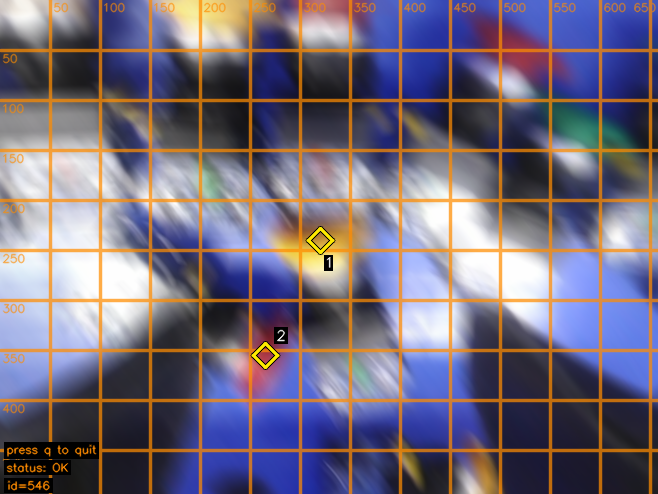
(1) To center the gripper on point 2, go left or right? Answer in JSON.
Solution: {"answer": "left"}
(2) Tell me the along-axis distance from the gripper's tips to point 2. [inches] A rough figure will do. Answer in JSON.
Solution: {"answer_in": 2}
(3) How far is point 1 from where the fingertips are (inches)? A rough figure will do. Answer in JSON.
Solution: {"answer_in": 2}
